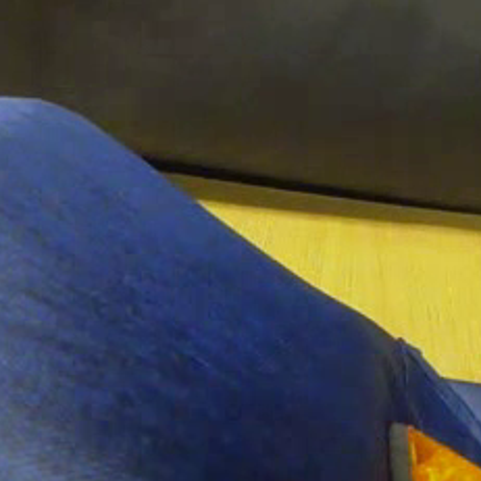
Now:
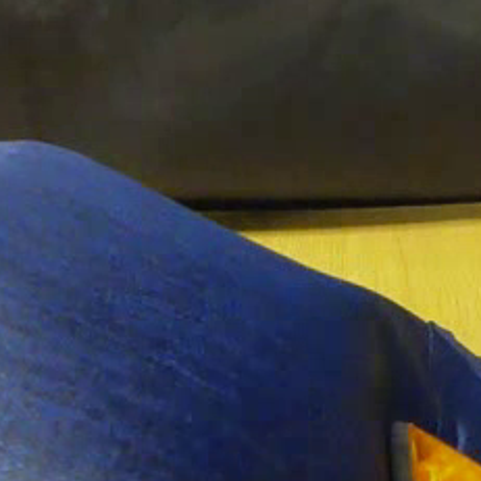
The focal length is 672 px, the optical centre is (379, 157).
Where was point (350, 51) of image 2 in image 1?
[367, 42]
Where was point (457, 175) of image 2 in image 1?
[443, 183]
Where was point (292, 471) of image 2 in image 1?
out of view
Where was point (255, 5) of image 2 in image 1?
out of view
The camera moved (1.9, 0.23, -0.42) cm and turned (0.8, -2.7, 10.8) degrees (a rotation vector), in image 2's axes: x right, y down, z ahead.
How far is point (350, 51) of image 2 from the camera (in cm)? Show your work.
Same point in image 1: (367, 42)
Lens distortion: too large to triangulate
Depth by eye ≈ 52.0 cm
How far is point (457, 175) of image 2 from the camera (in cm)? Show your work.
Same point in image 1: (443, 183)
Lens distortion: small
Without the rotation = (443, 183) rotated by (-0.8, 2.7, -10.8) degrees = (480, 177)
Shift in x = 480 - 457 = 23 px
Pixels from centre = 480 - 379 = 101 px
Depth = (focal length × move right - pixels from centre × move ahead) / shift = (672 × 1.9 - 101 × (-0.42)) / 23 = (1276.8 - (-42.42)) / 23 = 1319.22 / 23 = 57.4 cm
